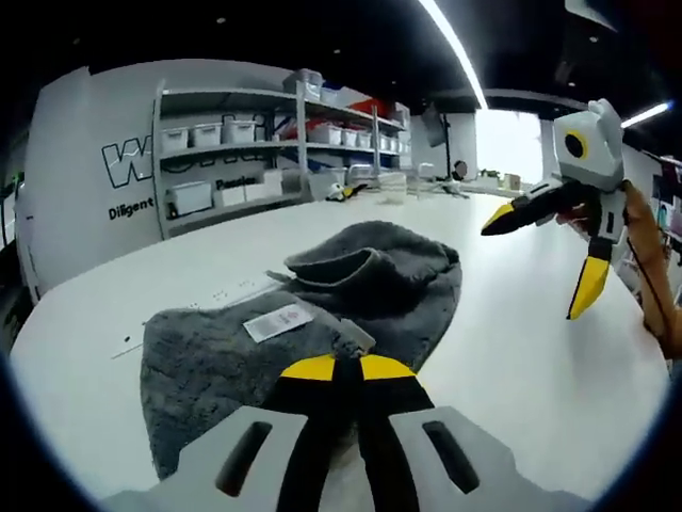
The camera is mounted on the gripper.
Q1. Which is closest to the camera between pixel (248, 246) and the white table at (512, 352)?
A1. the white table at (512, 352)

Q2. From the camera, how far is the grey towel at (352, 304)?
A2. 207 mm

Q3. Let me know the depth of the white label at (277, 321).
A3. 173 mm

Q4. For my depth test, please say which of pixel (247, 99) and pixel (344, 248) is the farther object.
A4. pixel (247, 99)

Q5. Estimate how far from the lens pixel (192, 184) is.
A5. 1623 mm

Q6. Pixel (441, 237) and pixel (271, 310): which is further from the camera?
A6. pixel (441, 237)

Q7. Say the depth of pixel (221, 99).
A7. 1592 mm

